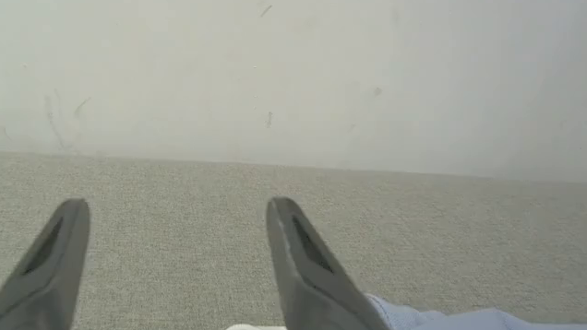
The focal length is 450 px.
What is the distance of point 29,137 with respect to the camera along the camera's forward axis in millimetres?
525

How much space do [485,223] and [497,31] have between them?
28.1cm

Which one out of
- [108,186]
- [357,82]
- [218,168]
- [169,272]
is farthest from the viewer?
[357,82]

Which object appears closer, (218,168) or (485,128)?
(218,168)

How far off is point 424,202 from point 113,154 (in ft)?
1.22

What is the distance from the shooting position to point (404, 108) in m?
0.62

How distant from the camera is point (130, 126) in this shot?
1.799 feet

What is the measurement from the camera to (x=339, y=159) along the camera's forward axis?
2.105ft

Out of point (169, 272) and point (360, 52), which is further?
point (360, 52)

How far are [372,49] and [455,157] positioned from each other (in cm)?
21.4

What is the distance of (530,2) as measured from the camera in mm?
576

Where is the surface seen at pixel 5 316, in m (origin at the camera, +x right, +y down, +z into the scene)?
(-0.044, 0.024, 0.063)

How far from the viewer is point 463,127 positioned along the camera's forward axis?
0.66m

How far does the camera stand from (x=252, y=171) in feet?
1.41

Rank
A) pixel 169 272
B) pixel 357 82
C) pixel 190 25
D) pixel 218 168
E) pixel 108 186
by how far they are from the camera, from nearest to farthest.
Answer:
pixel 169 272 → pixel 108 186 → pixel 218 168 → pixel 190 25 → pixel 357 82

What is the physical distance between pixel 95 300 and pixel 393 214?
24.9 centimetres

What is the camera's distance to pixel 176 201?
1.174ft

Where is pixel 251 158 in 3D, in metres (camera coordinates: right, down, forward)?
(-0.057, -0.009, 0.609)

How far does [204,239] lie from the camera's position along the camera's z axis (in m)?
0.32

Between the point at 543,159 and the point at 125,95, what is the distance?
587mm

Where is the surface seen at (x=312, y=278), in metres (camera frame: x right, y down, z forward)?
(0.003, 0.020, 0.083)

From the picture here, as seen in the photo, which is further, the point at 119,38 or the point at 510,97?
the point at 510,97

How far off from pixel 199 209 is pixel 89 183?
9.9 centimetres
